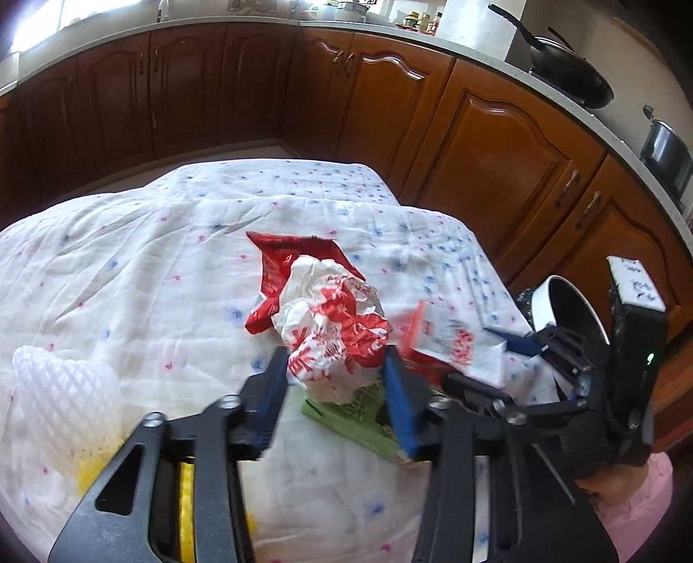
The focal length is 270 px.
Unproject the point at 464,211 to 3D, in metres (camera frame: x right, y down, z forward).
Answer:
(0.366, -0.205, 0.666)

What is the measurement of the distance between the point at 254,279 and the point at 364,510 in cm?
18.9

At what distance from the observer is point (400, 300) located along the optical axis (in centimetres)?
22.5

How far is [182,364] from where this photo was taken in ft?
0.503

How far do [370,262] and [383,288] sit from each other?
0.096ft

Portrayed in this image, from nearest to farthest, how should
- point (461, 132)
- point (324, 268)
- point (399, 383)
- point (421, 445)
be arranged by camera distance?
point (421, 445) < point (399, 383) < point (324, 268) < point (461, 132)

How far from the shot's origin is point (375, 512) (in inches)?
4.71

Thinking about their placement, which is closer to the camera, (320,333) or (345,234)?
(320,333)

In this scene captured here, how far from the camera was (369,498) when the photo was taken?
0.126 metres

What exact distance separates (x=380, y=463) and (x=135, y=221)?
30.1cm

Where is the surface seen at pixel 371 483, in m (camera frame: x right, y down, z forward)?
(0.024, 0.125, 0.133)

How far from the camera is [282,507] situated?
0.372 feet

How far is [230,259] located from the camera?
0.707 feet

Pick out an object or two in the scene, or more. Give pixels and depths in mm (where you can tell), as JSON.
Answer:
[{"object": "green drink carton", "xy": [360, 420], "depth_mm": 133}, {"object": "red torn bag", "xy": [286, 269]}, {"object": "crumpled red-and-white wrapper", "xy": [334, 329], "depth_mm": 109}]

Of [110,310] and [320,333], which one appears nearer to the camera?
[320,333]

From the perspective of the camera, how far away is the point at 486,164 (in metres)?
0.553

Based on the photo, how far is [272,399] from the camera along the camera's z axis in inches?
3.22

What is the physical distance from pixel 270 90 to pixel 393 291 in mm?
1361
